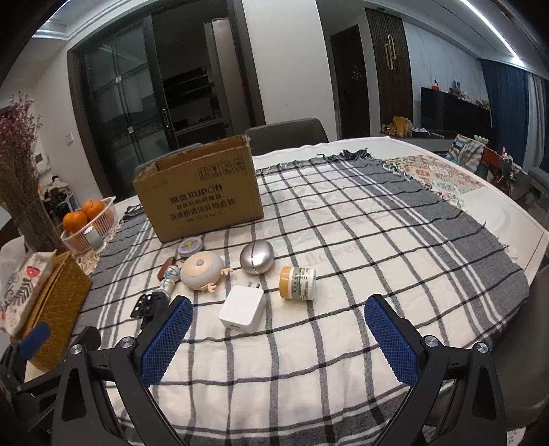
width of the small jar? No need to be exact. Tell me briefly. The small jar measures 0.04 m across.
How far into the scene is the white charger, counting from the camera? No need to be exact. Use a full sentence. From where the picture was taken, the white charger is about 0.24 m away.
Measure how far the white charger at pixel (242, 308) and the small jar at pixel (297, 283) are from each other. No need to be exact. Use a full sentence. The white charger and the small jar sit about 0.07 m from each other.
